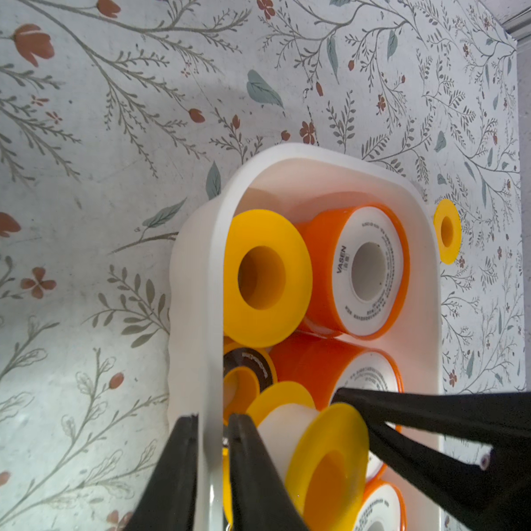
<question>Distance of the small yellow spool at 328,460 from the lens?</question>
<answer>about 0.109 m</answer>
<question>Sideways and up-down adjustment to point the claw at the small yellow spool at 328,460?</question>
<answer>right: 0.039 m; down: 0.022 m</answer>
